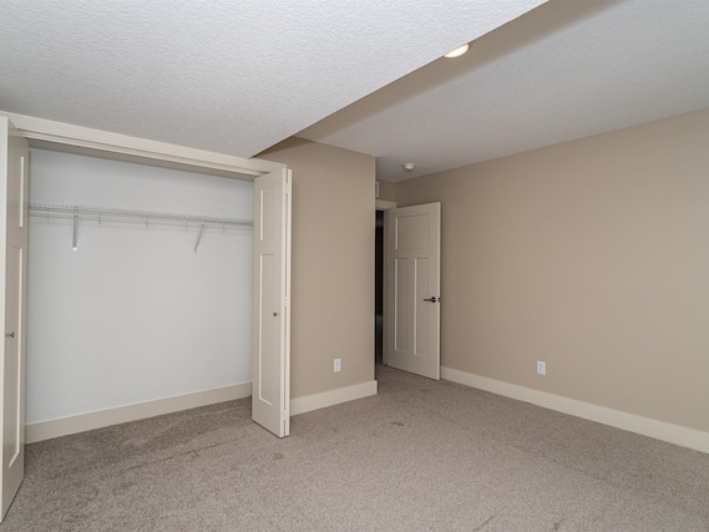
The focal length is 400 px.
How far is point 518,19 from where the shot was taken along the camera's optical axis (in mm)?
1826

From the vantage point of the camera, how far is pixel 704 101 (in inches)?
108

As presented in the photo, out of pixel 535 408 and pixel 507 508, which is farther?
pixel 535 408

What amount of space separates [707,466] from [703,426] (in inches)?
12.8

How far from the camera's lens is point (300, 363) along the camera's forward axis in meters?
3.65

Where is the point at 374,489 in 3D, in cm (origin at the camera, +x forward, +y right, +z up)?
(236, 12, -130)

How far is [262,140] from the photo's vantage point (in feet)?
9.48

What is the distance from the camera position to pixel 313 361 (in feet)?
12.2

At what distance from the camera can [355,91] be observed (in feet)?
6.98

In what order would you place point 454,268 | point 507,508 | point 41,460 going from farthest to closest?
point 454,268, point 41,460, point 507,508

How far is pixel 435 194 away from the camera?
4.83 m

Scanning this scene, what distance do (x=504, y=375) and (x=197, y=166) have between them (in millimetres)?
3493

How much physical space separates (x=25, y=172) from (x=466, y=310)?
3.98 metres

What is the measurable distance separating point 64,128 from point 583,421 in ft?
14.6

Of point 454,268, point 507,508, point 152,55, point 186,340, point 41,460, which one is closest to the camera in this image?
point 152,55

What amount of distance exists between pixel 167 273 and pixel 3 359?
1.54m

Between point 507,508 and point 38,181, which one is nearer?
point 507,508

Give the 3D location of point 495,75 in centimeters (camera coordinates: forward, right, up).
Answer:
(234, 82, 111)

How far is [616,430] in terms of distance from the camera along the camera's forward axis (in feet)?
10.6

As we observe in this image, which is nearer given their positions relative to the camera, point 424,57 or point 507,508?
point 424,57

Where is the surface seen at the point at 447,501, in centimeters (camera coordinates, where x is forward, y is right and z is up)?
(224, 52, -131)

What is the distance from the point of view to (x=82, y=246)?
3.12m

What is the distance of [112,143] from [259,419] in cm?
232
